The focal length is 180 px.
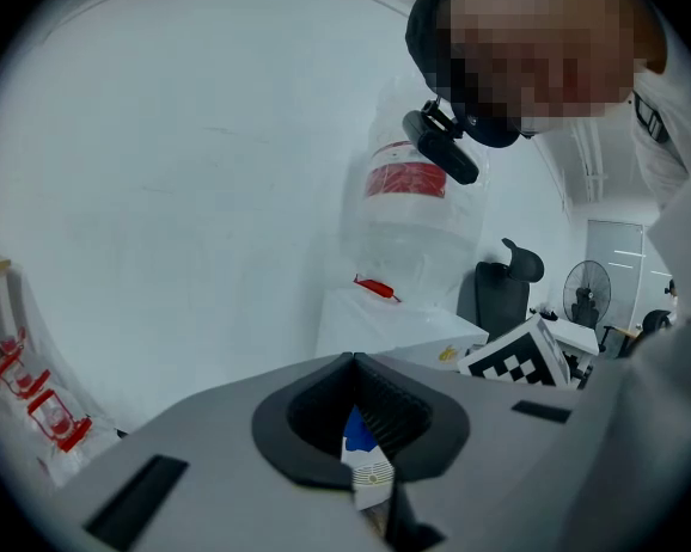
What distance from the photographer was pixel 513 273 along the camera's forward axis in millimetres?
526

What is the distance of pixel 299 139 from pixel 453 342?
20.04 inches

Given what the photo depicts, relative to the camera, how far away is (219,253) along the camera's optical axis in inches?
13.54

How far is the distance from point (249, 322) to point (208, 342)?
0.121 metres

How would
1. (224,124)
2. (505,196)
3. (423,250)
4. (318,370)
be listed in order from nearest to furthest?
1. (318,370)
2. (423,250)
3. (224,124)
4. (505,196)

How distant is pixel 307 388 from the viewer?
69 mm

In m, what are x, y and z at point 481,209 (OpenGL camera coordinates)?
(0.240, 0.115, -0.259)

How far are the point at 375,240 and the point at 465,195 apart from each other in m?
0.166

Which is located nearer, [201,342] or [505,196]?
[201,342]

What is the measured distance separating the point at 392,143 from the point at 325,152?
0.189 metres

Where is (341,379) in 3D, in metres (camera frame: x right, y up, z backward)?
(-0.003, -0.057, -0.092)

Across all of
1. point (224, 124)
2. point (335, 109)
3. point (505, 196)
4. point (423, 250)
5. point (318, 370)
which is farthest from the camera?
point (505, 196)

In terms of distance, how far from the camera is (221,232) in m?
0.337

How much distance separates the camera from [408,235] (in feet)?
0.823

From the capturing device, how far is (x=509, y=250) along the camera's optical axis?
0.742 meters

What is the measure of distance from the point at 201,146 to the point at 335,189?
32.9cm

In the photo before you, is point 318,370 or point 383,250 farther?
point 383,250

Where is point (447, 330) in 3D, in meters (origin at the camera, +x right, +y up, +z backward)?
(0.168, -0.092, -0.267)

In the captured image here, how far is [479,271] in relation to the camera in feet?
1.859

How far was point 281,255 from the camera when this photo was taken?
1.276 ft

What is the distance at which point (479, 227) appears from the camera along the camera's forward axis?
264mm

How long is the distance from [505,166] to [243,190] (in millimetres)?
1130

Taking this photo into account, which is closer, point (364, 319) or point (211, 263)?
point (364, 319)
